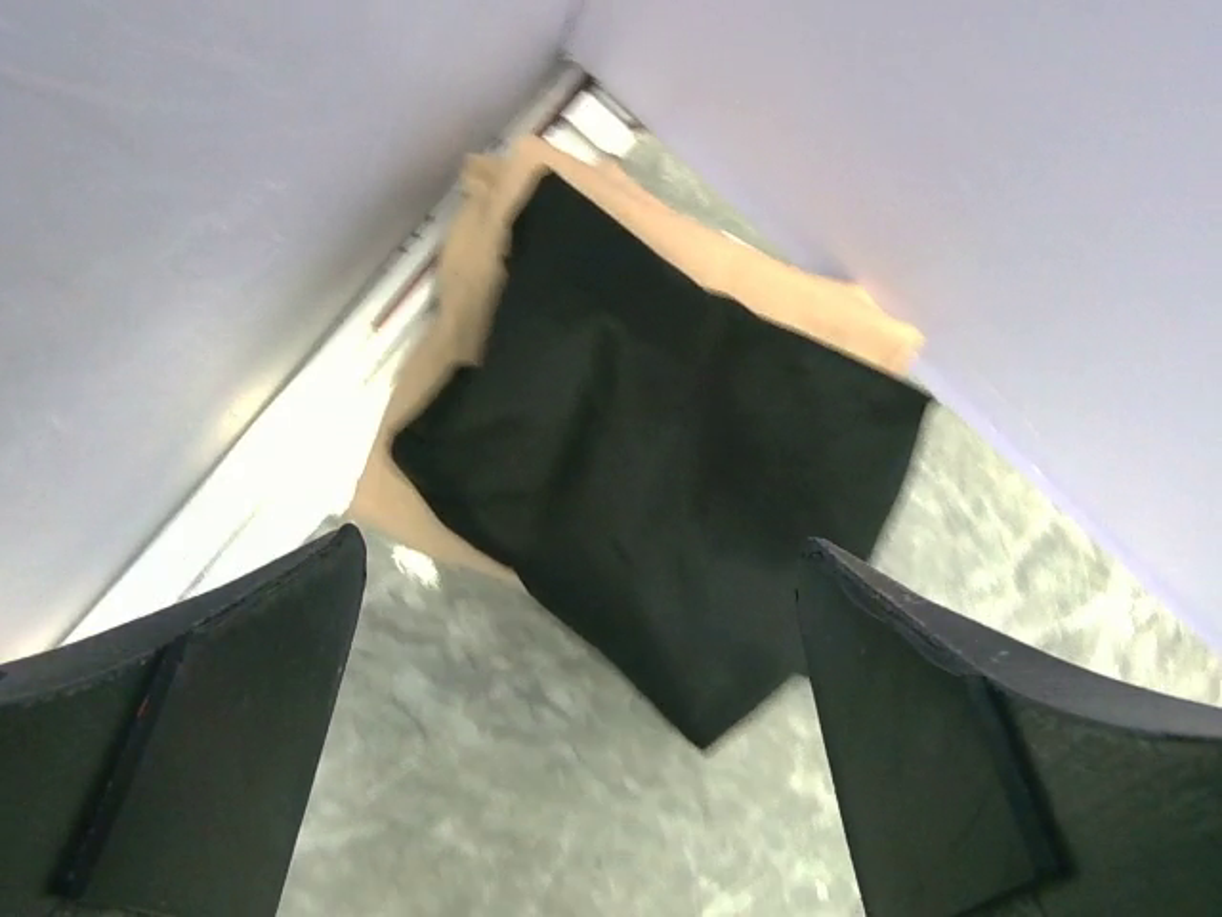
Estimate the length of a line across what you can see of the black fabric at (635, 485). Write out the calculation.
Actual size ≈ 17.0 cm
Edges: (557, 617), (740, 308)
Apparent size = √((740 - 557)² + (617 - 308)²) = 359 px
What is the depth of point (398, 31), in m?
0.238
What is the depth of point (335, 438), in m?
0.358
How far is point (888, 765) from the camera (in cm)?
10.2
